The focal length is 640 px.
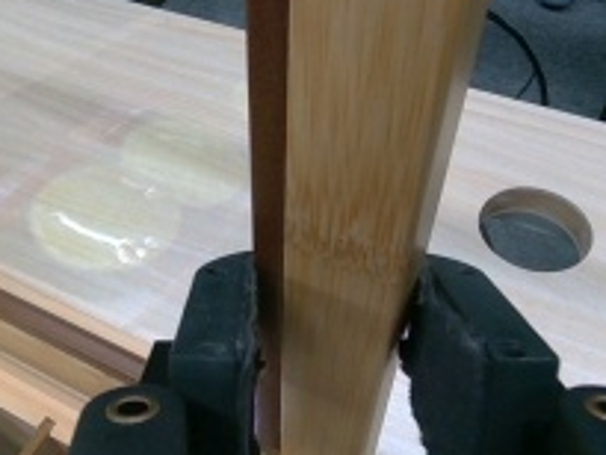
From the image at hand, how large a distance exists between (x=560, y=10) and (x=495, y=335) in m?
1.61

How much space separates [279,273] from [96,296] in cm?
20.8

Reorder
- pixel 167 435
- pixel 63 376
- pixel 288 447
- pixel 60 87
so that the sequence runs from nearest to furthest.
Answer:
pixel 167 435 → pixel 288 447 → pixel 63 376 → pixel 60 87

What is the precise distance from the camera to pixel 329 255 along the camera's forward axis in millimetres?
85

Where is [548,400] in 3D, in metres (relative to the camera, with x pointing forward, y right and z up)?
(0.073, 0.028, -0.020)

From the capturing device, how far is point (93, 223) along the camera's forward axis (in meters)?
0.30

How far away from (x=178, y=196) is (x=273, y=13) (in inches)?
9.98

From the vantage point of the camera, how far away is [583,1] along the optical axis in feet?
4.99

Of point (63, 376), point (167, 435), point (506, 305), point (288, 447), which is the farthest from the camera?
point (63, 376)

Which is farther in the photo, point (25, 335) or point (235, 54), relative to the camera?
point (235, 54)

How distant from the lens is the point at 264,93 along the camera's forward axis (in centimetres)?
7.4

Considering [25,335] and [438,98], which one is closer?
[438,98]

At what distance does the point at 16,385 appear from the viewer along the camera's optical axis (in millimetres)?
169

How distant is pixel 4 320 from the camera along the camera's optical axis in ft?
0.56

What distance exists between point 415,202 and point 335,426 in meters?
0.05

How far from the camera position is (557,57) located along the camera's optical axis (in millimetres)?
1395

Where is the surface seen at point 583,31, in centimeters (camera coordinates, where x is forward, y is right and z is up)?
(145.1, 61.2, 42.8)

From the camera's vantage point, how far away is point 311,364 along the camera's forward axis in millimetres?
98

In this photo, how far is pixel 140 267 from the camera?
287 mm

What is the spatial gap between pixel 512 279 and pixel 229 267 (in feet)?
0.69

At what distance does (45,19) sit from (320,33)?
40.4cm

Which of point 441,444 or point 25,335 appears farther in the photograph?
point 25,335

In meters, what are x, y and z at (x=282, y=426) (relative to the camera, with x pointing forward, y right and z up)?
(0.119, -0.004, -0.038)
